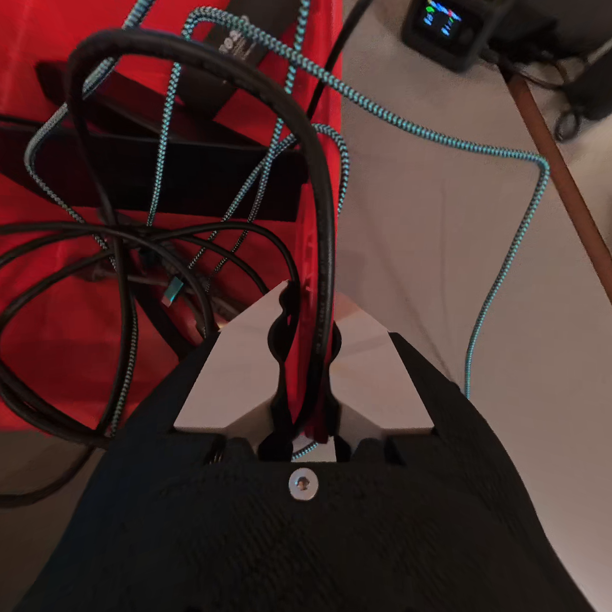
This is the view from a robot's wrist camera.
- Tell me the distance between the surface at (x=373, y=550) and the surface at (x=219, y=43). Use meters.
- They're about 0.257 meters apart.
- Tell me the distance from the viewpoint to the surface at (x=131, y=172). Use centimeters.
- Around 15.6 centimeters.
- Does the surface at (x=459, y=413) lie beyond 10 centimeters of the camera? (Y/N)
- N
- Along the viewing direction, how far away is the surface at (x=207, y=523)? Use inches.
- The depth is 1.8 inches.
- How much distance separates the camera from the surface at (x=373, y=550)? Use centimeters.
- I'd estimate 4.2 centimeters.
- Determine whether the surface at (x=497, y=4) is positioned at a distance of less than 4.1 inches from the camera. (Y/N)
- N
